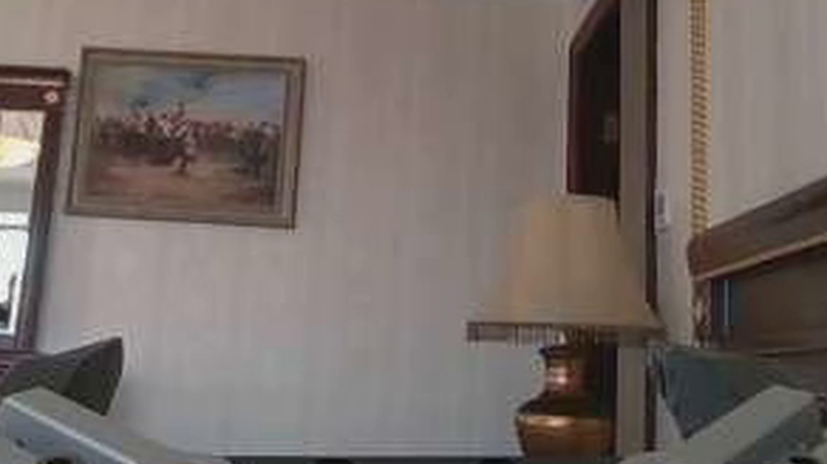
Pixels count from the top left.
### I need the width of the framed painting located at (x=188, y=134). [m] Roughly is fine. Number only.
0.78

